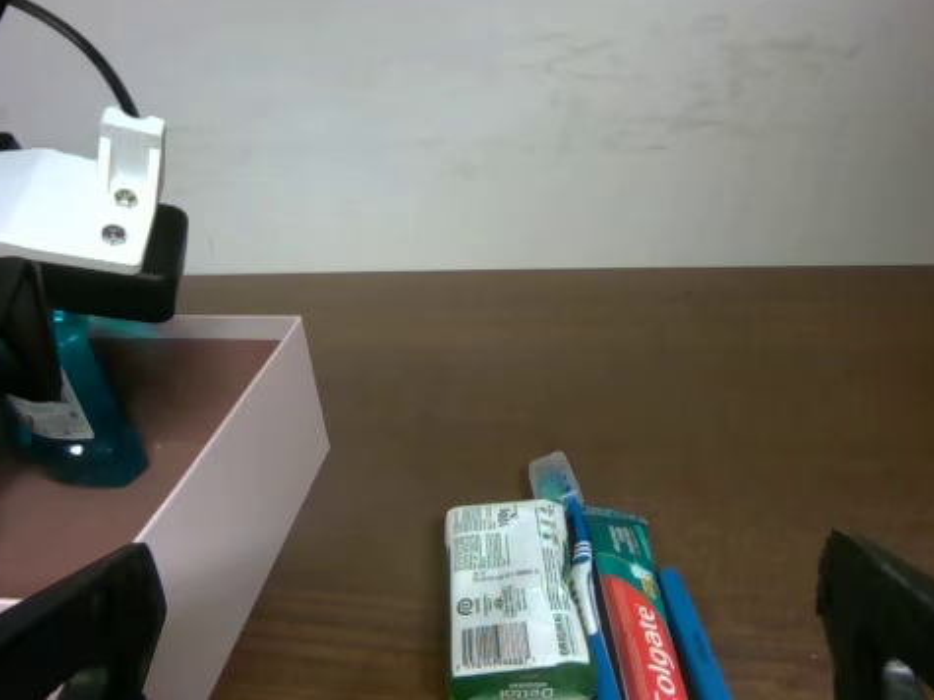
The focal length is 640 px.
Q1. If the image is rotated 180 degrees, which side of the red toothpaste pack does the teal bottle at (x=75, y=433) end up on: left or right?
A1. right

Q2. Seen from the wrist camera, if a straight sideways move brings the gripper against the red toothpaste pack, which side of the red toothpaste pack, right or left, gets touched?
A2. left

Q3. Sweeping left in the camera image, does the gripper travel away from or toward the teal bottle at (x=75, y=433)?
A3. toward

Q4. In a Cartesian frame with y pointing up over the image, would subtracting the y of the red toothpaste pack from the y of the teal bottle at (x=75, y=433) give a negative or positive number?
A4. positive

